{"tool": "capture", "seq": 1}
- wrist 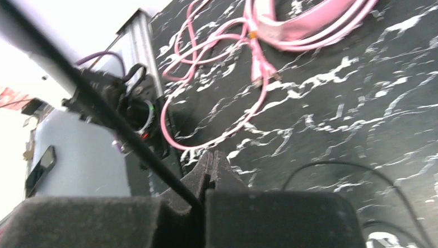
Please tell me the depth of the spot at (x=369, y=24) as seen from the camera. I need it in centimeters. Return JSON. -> {"value_cm": 28.7}
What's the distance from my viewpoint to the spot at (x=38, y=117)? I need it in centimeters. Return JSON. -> {"value_cm": 83.7}
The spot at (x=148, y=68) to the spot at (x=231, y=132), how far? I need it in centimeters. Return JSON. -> {"value_cm": 28.4}
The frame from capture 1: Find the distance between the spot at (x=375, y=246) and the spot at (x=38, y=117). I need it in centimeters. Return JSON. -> {"value_cm": 98.9}
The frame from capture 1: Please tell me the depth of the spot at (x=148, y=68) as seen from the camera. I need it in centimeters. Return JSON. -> {"value_cm": 53.6}
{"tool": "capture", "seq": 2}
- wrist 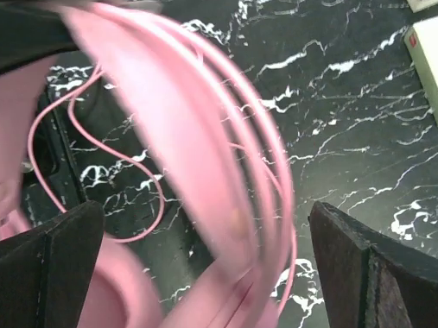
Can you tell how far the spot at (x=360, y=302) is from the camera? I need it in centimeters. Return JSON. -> {"value_cm": 9.6}
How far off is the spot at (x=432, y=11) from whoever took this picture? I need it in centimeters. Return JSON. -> {"value_cm": 42.6}
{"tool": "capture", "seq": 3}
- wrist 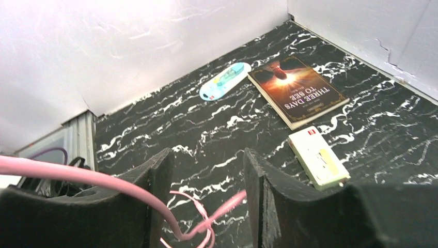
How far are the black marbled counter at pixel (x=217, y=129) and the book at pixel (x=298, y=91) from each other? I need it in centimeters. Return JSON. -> {"value_cm": 21.2}
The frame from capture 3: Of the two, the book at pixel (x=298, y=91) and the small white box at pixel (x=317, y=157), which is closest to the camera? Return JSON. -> {"value": "small white box"}
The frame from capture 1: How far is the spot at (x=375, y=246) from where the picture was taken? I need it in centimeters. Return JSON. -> {"value_cm": 22.1}
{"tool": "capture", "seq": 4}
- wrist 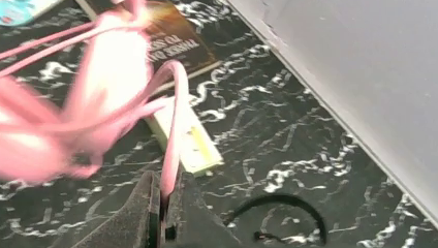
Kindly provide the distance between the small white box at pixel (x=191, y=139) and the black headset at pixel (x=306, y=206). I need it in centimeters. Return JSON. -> {"value_cm": 18.7}
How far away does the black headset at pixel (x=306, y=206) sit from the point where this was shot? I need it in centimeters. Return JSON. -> {"value_cm": 62.7}
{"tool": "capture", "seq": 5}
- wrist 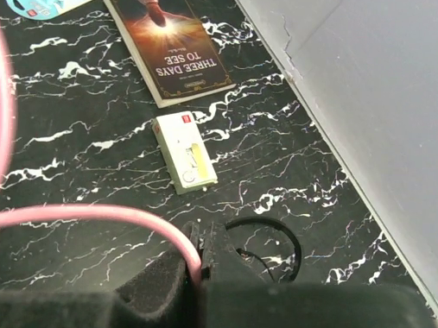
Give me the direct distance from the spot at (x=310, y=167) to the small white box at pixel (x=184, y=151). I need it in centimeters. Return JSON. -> {"value_cm": 23.5}
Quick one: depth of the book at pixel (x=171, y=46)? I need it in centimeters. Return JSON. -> {"value_cm": 62.0}
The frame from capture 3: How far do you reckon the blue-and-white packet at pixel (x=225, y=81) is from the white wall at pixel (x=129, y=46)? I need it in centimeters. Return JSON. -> {"value_cm": 29.2}
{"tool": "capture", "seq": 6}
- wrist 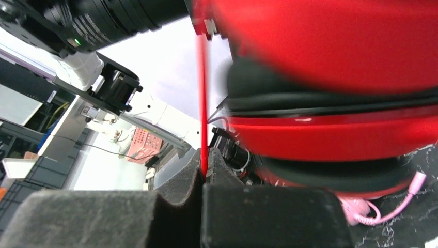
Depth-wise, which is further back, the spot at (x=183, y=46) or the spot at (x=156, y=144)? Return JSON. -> {"value": "spot at (x=156, y=144)"}
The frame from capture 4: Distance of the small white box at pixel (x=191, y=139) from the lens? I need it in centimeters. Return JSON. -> {"value_cm": 59.2}
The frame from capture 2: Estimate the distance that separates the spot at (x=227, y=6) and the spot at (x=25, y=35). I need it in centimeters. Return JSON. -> {"value_cm": 40.5}
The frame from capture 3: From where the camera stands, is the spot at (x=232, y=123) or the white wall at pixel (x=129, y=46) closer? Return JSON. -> {"value": "spot at (x=232, y=123)"}
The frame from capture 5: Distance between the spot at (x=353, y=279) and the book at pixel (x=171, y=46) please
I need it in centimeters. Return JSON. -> {"value_cm": 47.4}
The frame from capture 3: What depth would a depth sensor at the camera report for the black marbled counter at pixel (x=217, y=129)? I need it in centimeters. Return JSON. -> {"value_cm": 53.9}
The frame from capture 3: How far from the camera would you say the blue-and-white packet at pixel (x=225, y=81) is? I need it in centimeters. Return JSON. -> {"value_cm": 62.4}
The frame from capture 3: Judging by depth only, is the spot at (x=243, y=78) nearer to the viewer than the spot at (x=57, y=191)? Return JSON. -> {"value": false}
